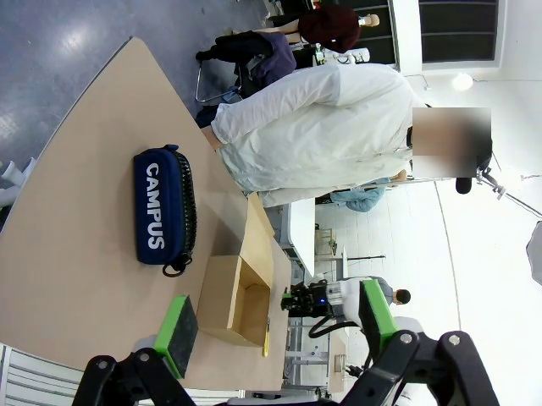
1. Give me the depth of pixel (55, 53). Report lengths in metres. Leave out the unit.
1.098
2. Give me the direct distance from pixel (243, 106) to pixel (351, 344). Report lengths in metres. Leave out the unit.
3.992
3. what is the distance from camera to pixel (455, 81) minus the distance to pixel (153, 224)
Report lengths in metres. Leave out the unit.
3.980
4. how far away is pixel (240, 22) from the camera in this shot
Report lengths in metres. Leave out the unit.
3.437
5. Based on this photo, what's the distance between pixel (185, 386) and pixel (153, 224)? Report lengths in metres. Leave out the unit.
0.369
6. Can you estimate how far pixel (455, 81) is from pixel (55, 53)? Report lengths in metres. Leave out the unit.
5.691
